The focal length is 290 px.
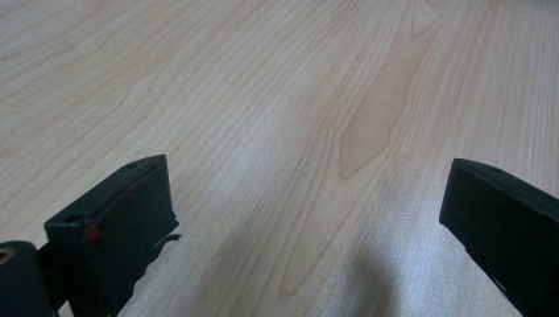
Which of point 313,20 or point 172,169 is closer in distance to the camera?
point 172,169

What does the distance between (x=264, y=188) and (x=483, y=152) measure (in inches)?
4.47

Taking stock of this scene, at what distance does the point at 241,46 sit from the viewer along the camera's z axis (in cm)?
18.9

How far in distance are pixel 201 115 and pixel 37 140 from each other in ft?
0.275

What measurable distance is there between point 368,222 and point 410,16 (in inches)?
6.67

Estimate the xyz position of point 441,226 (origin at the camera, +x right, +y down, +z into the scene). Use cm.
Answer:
(7.0, 2.9, 12.4)

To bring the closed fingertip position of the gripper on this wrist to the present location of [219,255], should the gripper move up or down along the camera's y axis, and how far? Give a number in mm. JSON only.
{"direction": "down", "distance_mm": 32}

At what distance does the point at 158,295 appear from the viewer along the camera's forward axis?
0.355 feet

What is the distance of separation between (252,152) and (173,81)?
0.072m

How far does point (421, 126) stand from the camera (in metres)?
0.155

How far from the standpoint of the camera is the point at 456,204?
0.281 feet

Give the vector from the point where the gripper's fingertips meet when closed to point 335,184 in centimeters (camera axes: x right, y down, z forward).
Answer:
(1.7, 0.4, 2.1)

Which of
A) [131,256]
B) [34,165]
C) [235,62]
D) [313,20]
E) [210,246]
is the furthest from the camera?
[313,20]

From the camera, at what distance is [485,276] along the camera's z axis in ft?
0.371

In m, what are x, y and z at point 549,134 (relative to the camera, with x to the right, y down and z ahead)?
(0.145, -0.013, 0.153)

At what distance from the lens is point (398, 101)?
0.164 m

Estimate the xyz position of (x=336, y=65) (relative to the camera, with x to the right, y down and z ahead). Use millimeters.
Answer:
(36, -59, 181)

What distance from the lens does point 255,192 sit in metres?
0.132

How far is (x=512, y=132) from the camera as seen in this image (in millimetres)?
153

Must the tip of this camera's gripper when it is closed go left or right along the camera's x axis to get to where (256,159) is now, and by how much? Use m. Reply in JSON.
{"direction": "left", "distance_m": 0.021}

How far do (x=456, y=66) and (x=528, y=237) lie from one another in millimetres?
151

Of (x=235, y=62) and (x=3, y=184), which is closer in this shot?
(x=3, y=184)

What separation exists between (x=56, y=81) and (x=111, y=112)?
0.048 metres

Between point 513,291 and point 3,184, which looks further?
point 3,184

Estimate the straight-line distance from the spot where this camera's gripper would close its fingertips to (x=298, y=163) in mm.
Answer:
28

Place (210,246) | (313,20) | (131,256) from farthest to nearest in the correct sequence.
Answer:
(313,20) > (210,246) > (131,256)

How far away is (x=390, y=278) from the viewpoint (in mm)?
112
